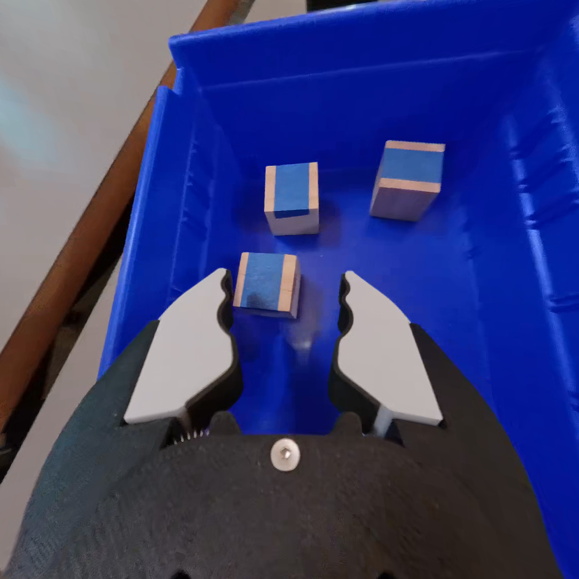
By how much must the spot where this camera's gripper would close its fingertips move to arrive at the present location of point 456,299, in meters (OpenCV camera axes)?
(0.124, 0.016, 0.034)

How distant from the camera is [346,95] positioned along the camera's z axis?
159 millimetres

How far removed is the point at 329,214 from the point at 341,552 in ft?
0.659

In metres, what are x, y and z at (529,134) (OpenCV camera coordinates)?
(0.135, -0.088, 0.137)

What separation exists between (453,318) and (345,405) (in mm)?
144

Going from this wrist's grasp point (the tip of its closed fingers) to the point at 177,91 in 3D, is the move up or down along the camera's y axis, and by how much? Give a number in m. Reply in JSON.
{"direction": "up", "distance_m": 0.105}

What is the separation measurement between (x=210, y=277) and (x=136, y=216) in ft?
0.141

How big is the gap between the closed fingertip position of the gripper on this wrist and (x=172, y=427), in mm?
99

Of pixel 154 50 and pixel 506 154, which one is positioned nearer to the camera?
pixel 506 154

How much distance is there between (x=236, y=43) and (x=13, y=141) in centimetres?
27.2

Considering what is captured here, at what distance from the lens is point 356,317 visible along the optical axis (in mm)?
93

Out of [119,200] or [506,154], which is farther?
[119,200]

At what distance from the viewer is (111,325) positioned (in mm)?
101

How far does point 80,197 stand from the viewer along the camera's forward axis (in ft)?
0.699

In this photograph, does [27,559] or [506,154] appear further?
[506,154]

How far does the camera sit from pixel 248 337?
19.0 cm

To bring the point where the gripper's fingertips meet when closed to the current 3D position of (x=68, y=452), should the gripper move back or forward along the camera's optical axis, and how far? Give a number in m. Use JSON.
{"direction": "back", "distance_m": 0.091}

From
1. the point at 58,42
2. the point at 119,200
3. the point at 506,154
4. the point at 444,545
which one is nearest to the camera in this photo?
the point at 444,545

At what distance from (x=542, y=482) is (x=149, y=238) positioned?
0.235 m

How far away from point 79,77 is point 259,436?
0.391 meters

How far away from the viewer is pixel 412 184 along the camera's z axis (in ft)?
0.533

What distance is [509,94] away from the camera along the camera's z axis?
0.148 metres

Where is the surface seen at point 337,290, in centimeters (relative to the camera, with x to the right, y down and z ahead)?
(3.8, 0.1, 19.1)

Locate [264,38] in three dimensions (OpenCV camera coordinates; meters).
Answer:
(-0.014, -0.137, 0.132)

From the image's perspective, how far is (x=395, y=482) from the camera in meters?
0.046

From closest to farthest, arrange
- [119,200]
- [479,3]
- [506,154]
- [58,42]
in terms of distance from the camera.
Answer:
1. [479,3]
2. [506,154]
3. [119,200]
4. [58,42]

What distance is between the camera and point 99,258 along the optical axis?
23.2 cm
